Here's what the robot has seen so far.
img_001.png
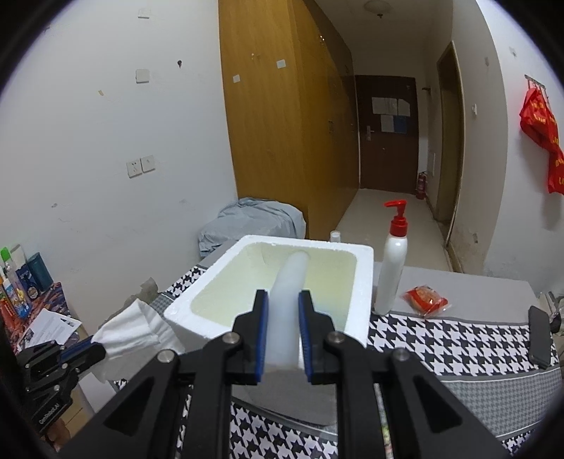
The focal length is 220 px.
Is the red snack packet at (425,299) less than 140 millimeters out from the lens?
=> no
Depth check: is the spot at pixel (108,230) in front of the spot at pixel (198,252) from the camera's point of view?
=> yes
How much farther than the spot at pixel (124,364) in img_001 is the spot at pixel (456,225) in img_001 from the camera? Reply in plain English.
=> The spot at pixel (456,225) in img_001 is farther from the camera than the spot at pixel (124,364) in img_001 by 1359 millimeters.
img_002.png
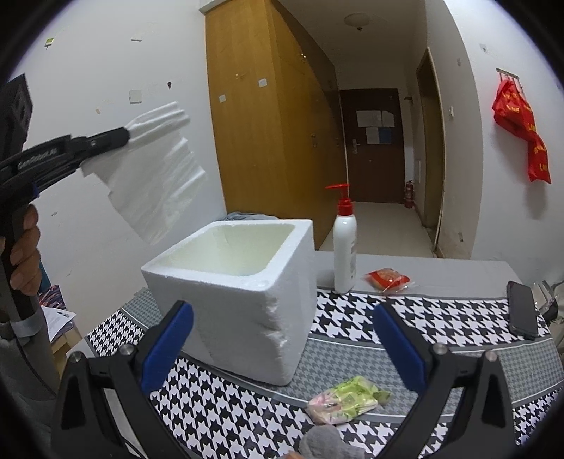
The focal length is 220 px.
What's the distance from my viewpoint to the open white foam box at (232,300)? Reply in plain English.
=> The distance between the lens and the open white foam box at (232,300) is 182 millimeters.
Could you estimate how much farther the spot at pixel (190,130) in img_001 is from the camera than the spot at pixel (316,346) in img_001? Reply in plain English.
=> The depth of the spot at pixel (190,130) in img_001 exceeds that of the spot at pixel (316,346) in img_001 by 1072 millimeters.
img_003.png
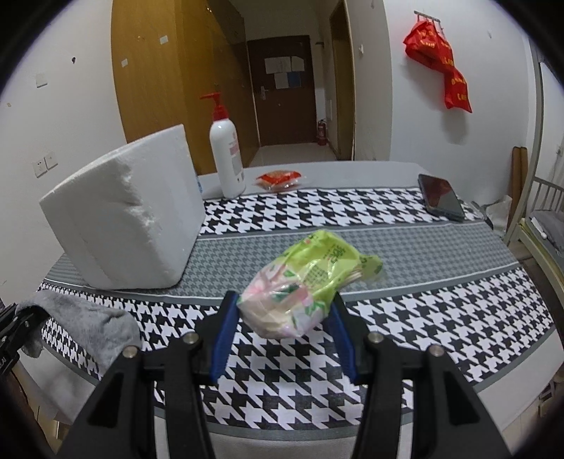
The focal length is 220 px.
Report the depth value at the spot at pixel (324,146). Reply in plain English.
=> Looking through the camera, the spot at pixel (324,146) is about 3396 millimeters away.
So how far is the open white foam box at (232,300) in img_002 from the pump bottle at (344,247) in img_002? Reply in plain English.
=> Taking depth into account, the open white foam box at (232,300) in img_002 and the pump bottle at (344,247) in img_002 are 234 millimeters apart.
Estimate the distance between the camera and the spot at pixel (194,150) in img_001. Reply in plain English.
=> Relative to the camera, the spot at pixel (194,150) in img_001 sits at a depth of 1223 millimeters.
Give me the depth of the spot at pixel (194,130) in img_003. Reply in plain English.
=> Judging by eye, the spot at pixel (194,130) in img_003 is 1271 millimeters from the camera.
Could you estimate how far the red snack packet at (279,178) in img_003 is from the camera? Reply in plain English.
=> The red snack packet at (279,178) in img_003 has a depth from the camera of 387 millimeters.
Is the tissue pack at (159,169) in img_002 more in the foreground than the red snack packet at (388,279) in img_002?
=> yes
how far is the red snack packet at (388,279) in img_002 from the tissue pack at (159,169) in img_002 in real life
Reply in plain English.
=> The tissue pack at (159,169) in img_002 and the red snack packet at (388,279) in img_002 sit about 402 millimeters from each other.
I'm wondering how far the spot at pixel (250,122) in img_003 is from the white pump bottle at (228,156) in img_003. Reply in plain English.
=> The white pump bottle at (228,156) in img_003 and the spot at pixel (250,122) in img_003 are 3105 millimeters apart.
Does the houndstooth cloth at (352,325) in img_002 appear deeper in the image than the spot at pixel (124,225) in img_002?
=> no
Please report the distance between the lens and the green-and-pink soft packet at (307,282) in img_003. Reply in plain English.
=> The green-and-pink soft packet at (307,282) in img_003 is at a depth of 104 millimeters.
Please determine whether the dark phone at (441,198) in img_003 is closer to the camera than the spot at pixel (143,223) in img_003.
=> no
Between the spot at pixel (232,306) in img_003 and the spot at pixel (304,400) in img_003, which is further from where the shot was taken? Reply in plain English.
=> From the camera's viewpoint, the farther of the spot at pixel (304,400) in img_003 and the spot at pixel (232,306) in img_003 is the spot at pixel (304,400) in img_003.
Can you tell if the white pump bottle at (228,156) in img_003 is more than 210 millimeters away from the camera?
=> yes
